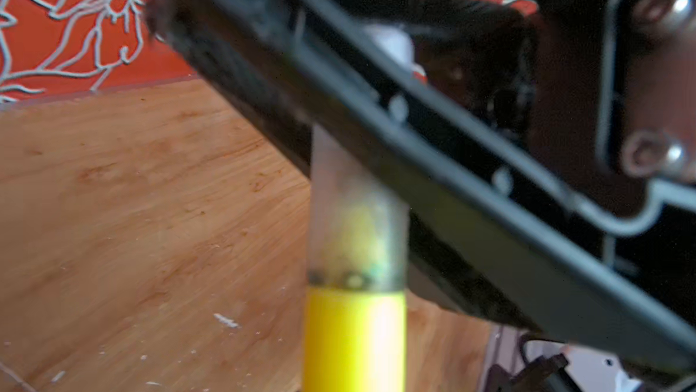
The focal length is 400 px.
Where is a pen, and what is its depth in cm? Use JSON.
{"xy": [349, 352], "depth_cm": 5.1}
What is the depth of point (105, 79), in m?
0.682
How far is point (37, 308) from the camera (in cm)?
37.7
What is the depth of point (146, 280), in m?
0.447
